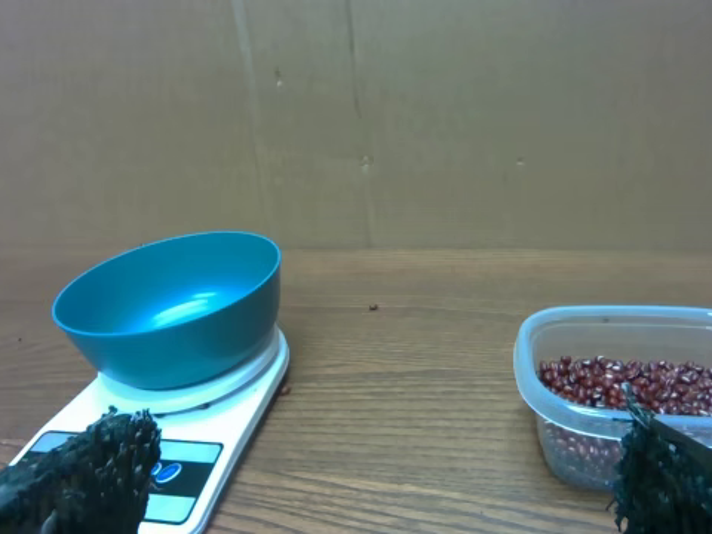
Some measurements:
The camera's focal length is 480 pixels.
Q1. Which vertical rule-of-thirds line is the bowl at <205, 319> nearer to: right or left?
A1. left

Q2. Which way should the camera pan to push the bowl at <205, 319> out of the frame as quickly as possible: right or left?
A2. right

